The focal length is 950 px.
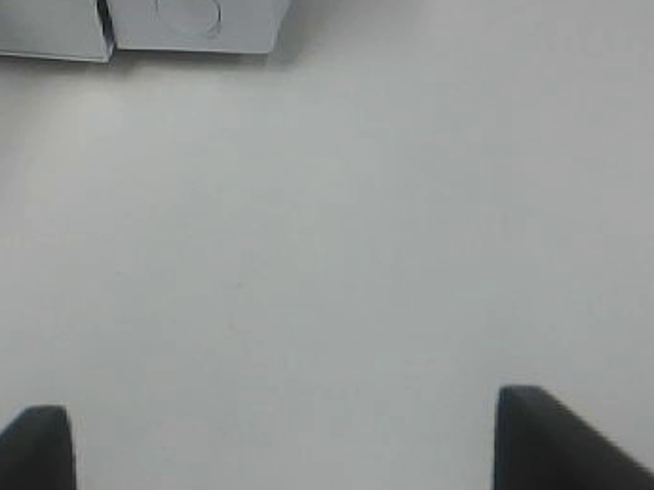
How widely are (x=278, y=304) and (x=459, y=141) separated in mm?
141

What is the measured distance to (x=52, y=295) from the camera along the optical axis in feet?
1.450

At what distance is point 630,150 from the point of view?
1.642ft

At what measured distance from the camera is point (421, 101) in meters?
0.528

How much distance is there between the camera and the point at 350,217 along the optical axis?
0.472 meters

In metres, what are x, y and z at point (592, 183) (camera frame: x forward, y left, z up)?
(0.486, -0.132, 0.031)

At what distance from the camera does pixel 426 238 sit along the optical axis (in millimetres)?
462

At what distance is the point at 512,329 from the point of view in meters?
0.427

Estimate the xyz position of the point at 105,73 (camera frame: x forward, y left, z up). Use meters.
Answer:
(0.549, 0.130, 0.101)

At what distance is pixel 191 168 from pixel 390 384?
165 mm

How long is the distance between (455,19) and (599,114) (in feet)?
0.365

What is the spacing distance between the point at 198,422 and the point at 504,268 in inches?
6.26

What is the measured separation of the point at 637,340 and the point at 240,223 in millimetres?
190

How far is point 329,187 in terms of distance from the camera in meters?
0.485

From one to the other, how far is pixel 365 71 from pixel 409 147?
67 millimetres

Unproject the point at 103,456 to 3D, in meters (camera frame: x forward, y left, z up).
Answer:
(0.388, 0.092, -0.087)

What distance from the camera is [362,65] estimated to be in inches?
21.61

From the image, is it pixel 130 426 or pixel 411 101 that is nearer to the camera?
pixel 130 426

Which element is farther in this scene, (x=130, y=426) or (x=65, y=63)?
(x=65, y=63)

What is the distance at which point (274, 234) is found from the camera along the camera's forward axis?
0.465 meters

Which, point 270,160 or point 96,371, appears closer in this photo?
point 96,371

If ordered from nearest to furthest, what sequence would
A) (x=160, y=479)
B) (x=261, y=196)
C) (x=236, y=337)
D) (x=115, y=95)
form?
(x=160, y=479) < (x=236, y=337) < (x=261, y=196) < (x=115, y=95)

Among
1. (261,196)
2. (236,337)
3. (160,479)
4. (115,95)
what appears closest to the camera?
(160,479)
